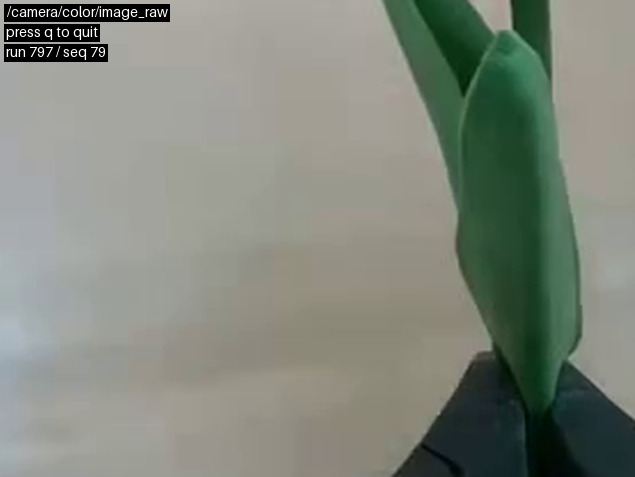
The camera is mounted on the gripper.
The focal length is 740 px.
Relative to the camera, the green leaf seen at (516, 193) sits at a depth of 89 mm.
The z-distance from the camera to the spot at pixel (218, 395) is 147 mm.
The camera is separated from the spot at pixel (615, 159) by 140 mm.
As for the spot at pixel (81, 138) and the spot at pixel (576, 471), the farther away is the spot at pixel (81, 138).
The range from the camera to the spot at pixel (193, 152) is 144 mm.
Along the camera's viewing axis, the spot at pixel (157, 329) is 146 mm out.
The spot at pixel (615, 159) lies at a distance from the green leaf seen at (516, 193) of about 63 mm.
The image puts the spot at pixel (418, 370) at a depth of 145 mm.
